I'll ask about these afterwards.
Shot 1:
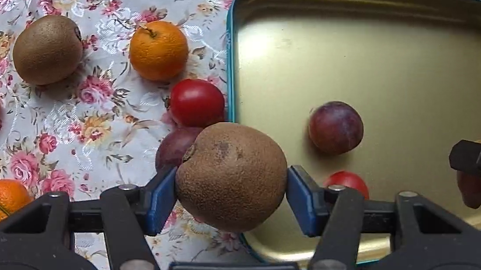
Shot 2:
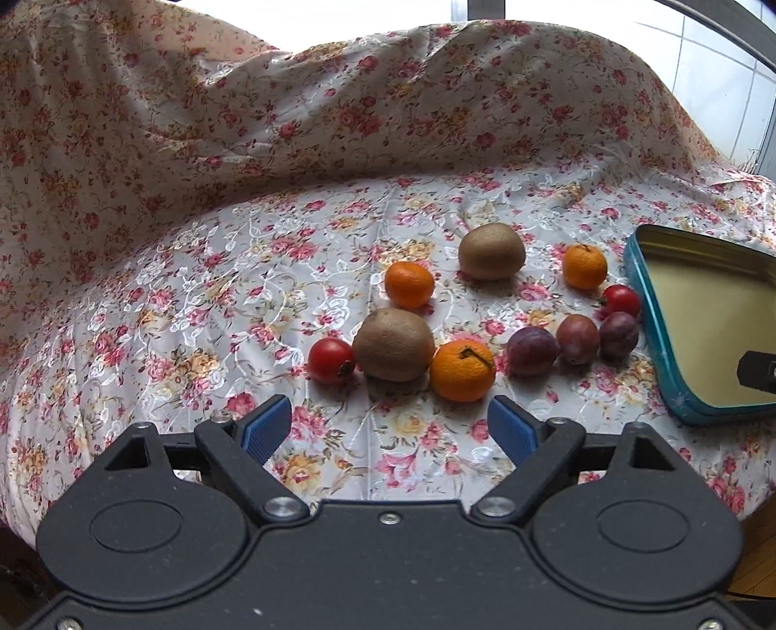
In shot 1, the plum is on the right.
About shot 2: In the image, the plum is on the right.
